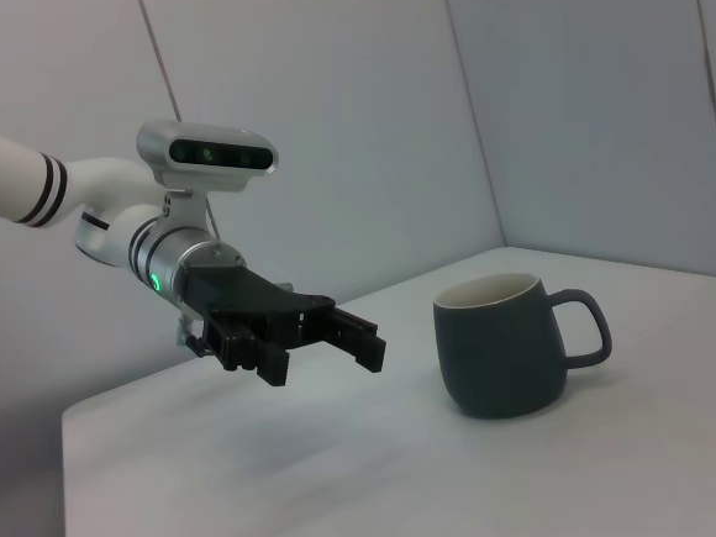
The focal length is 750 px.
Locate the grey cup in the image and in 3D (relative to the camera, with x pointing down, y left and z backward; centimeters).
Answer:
[506, 343], at (5.3, -10.4, -52.4)

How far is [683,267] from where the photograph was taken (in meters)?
0.739

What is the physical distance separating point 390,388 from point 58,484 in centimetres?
46.3

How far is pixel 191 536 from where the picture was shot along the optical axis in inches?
19.48

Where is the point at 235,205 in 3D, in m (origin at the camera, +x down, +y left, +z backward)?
(-0.077, 0.150, -0.913)

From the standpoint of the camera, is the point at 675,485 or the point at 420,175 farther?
the point at 420,175

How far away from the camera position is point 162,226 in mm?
561

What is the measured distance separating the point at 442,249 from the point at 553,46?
0.314 meters

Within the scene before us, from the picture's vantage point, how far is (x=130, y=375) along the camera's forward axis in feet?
2.908

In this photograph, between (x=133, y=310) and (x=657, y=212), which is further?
(x=133, y=310)

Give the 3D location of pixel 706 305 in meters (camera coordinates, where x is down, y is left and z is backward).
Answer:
(0.032, -0.298, -0.645)

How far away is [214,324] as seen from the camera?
1.485 feet

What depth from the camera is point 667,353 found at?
576 mm

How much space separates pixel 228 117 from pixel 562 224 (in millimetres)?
419

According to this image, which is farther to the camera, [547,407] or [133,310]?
[133,310]

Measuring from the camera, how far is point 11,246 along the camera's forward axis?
0.826 m

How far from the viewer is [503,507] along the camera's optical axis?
1.426 ft

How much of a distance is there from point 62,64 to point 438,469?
2.006ft
